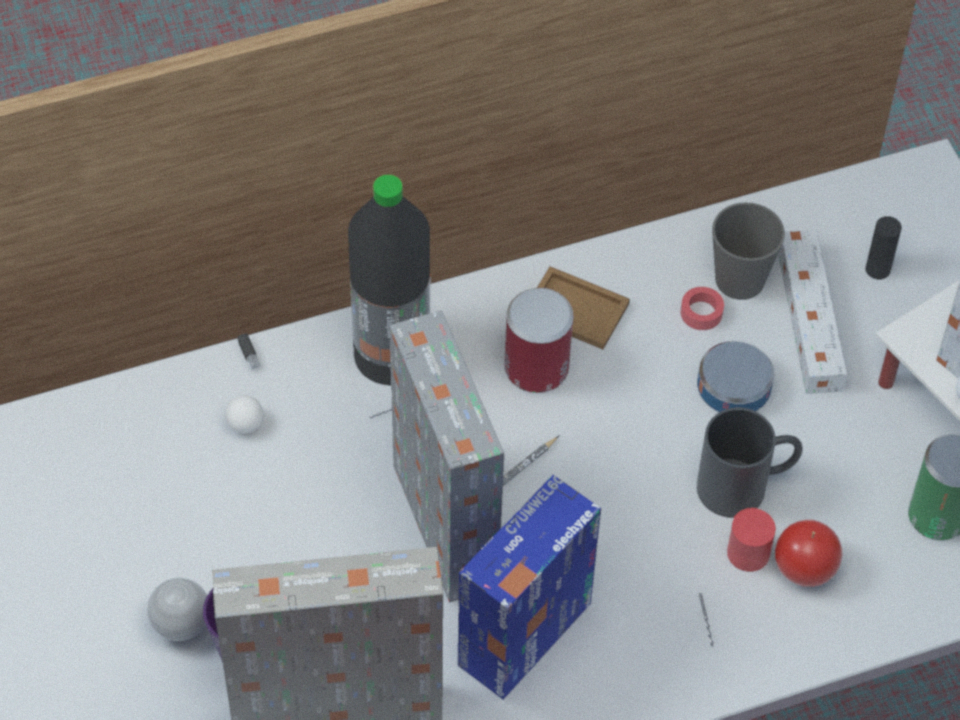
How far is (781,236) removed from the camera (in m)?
2.85

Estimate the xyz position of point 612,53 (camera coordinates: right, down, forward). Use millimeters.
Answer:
(155, -359, 2928)

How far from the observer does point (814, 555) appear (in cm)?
264.7

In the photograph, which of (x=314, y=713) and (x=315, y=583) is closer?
(x=315, y=583)

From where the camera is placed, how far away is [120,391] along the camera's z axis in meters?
2.83

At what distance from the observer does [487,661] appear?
2.57m

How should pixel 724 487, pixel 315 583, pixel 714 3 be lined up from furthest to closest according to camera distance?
pixel 714 3 > pixel 724 487 > pixel 315 583

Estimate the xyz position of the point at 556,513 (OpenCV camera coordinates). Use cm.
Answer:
(7.7, 15.4, 250.9)

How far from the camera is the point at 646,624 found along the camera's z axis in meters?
2.67

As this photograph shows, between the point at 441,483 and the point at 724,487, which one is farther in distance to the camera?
the point at 724,487

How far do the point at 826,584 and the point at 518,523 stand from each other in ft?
1.30

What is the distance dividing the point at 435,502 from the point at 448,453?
0.444 ft

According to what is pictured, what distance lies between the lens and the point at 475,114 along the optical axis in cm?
293.0

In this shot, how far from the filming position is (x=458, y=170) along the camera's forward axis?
3006 mm

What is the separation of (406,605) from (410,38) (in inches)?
28.36

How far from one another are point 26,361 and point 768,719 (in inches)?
47.24

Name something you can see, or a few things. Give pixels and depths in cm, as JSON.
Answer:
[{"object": "cup", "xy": [745, 248], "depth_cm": 292.1}]

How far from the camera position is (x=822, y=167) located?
327.7 centimetres
